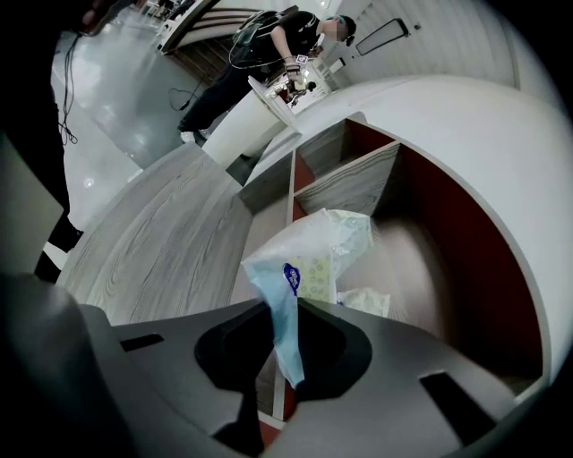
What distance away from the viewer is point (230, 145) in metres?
0.89

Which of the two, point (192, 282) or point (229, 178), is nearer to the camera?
point (192, 282)

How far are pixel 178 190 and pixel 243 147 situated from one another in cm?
73.9

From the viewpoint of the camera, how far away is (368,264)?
21.9 centimetres

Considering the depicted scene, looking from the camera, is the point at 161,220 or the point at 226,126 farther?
the point at 226,126

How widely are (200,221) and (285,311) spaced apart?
44.8cm

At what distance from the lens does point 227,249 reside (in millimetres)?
481

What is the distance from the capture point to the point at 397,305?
0.15 meters

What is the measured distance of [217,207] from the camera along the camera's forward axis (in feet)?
1.64

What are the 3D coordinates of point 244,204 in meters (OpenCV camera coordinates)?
(-0.209, -0.121, 0.650)

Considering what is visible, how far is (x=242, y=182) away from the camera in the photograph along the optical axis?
133.0 centimetres

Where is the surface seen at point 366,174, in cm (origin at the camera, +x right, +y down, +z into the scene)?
(13.4, -9.0, 19.9)

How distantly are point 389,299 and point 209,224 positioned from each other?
0.54m

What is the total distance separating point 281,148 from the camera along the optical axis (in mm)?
1249

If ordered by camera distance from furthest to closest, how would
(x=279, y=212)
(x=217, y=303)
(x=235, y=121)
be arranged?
(x=235, y=121) → (x=279, y=212) → (x=217, y=303)

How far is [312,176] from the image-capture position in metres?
0.47

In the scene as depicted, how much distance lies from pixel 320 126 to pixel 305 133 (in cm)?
15.0

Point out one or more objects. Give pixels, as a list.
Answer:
- pack (321, 250)
- person (268, 45)
